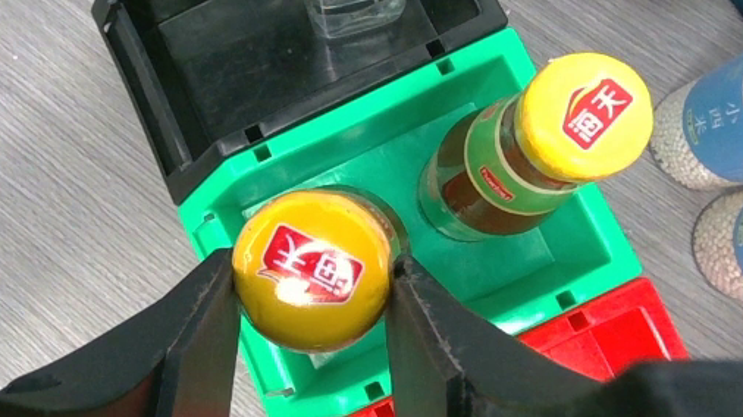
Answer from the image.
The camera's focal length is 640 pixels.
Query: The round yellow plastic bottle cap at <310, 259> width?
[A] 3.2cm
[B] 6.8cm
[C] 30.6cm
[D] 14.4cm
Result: A
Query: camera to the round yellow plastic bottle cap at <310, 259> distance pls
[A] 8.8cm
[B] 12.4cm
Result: B
